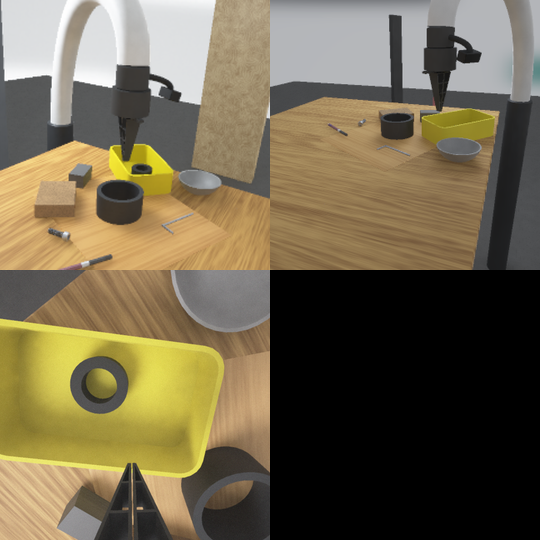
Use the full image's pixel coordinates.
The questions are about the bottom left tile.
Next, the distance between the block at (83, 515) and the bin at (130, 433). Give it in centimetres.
Estimated: 9.6 centimetres.
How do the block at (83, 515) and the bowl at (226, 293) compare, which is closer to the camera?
That's the bowl.
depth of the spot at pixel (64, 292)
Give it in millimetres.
Around 180 millimetres.
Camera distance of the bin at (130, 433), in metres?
About 0.213 metres from the camera.
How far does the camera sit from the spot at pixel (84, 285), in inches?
It's roughly 7.0 inches from the lens.
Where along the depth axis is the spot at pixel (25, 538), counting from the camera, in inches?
10.0 inches, roughly.
